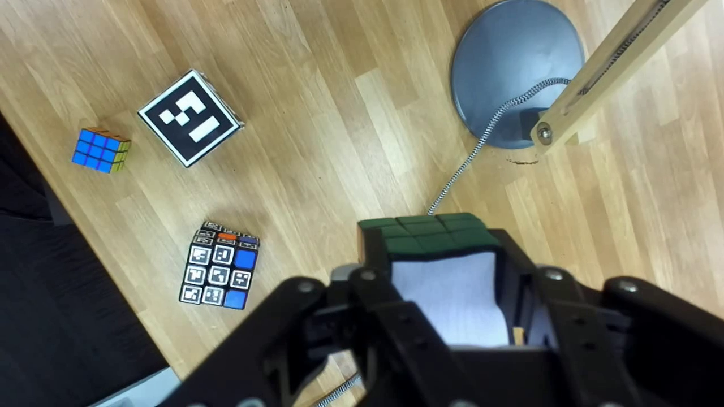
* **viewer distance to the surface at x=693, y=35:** 45.7 cm
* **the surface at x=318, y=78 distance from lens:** 39.0 cm
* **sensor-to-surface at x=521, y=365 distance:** 9.1 cm
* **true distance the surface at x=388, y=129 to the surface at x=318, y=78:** 8.3 cm
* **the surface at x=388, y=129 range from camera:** 41.3 cm
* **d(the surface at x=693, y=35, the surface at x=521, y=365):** 54.0 cm
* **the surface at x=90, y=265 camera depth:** 107.9 cm
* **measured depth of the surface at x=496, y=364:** 9.1 cm
